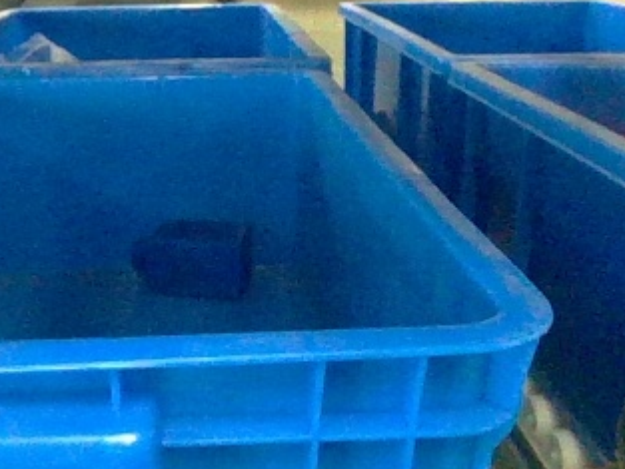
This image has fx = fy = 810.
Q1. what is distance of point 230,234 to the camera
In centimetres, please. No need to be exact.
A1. About 60 cm

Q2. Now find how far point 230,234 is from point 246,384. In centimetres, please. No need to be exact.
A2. About 39 cm

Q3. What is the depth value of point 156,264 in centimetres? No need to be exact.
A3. About 59 cm

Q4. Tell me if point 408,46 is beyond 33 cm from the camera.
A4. Yes

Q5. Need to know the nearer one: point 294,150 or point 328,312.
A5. Point 328,312

